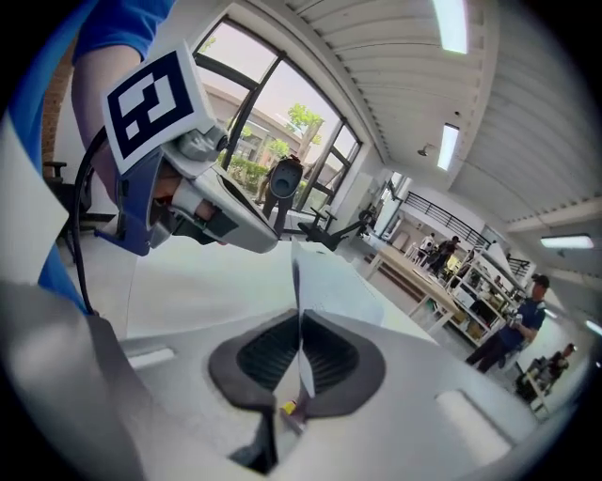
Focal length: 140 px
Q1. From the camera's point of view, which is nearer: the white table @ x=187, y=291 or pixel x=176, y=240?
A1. white table @ x=187, y=291

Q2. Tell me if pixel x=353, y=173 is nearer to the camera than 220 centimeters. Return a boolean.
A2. false

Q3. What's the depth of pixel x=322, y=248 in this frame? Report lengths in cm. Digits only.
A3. 57.7

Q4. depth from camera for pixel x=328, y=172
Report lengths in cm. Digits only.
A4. 288.4

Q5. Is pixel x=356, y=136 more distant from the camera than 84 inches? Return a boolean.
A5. true

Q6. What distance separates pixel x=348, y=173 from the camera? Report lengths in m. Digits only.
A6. 3.097

